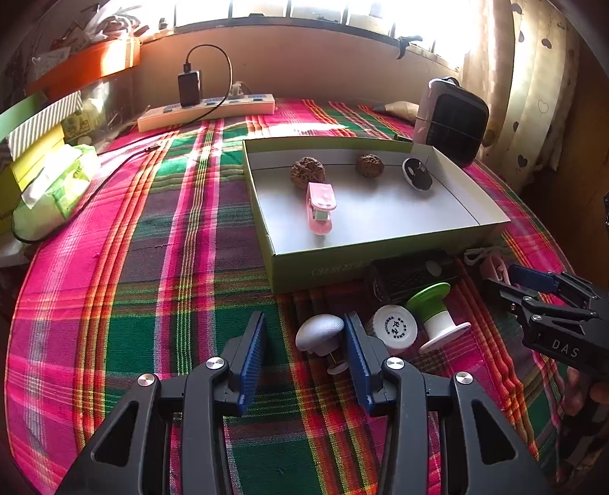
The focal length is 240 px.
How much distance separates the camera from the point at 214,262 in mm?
149

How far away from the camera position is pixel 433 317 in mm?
113

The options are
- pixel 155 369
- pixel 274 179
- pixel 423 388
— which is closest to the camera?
pixel 423 388

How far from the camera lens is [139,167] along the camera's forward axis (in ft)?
0.74

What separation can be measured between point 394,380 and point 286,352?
6.3 cm

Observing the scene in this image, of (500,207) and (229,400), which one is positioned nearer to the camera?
(229,400)

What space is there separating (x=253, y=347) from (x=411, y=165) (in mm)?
241

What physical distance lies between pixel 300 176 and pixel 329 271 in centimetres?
9.6

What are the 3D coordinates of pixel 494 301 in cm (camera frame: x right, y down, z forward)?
(15.2, 4.1, 14.1)

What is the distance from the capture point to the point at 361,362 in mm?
79

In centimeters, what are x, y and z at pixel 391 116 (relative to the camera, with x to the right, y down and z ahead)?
(20.7, -31.7, 48.0)

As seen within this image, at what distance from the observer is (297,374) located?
109 millimetres

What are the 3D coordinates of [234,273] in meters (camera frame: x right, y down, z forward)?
(-0.044, 0.016, 0.145)

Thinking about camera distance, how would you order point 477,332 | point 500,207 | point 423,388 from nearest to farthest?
point 423,388
point 477,332
point 500,207

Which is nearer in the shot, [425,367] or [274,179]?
[425,367]

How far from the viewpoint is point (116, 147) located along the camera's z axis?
0.28 meters

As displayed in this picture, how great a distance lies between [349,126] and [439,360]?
37.5 cm

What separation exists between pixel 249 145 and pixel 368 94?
510 millimetres

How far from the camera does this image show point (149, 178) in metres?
0.21

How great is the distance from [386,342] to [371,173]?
176mm

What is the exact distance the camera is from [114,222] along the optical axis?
0.17 meters

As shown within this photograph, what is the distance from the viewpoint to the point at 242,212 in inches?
7.24

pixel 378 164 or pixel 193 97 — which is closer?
pixel 378 164
